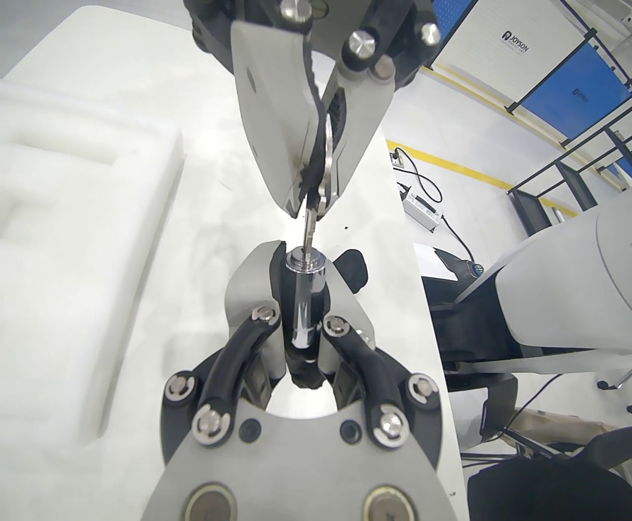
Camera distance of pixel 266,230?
294 mm
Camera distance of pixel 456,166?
1791 mm
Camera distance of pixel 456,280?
719 mm
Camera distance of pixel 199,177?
291 mm
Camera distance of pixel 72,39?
300 mm
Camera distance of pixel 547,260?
332 mm
